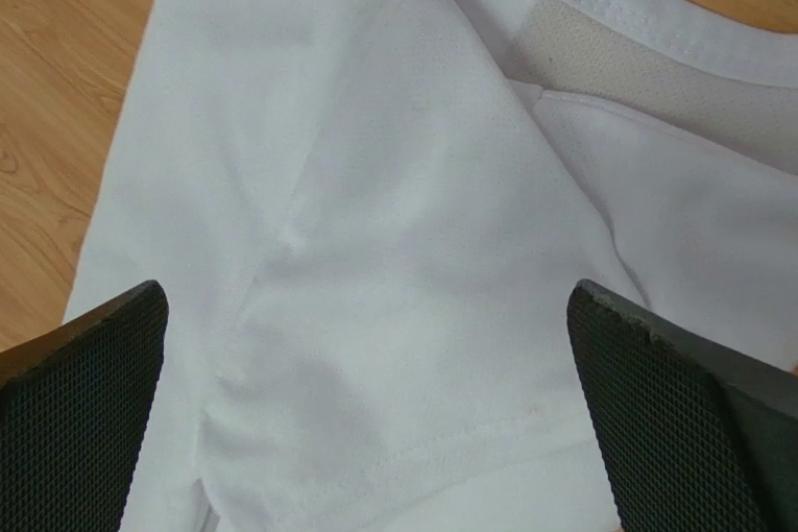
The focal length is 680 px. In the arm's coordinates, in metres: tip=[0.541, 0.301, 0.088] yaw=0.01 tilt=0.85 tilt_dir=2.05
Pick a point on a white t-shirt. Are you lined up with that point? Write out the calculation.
White t-shirt: pixel (450, 126)
Going straight down, the gripper lands at: (467, 231)
Error right in the picture ≈ -0.006 m
Error up in the picture ≈ 0.031 m
Picture right, in the arm's axes = (cos(yaw), sin(yaw)) = (cos(0.01), sin(0.01)) = (1.000, 0.010)
Picture up, in the arm's axes = (-sin(yaw), cos(yaw)) = (-0.010, 1.000)
Move = error right · picture right + error up · picture up = -0.006 · (1.000, 0.010) + 0.031 · (-0.010, 1.000) = (-0.006, 0.031) m
Goal = tip + move = (0.541, 0.301) + (-0.006, 0.031) = (0.535, 0.332) m
Length of the move = √((-0.006)² + 0.031²) = 0.032 m
Lined up (within 0.02 m)? 0.032 ≥ 0.02, so no
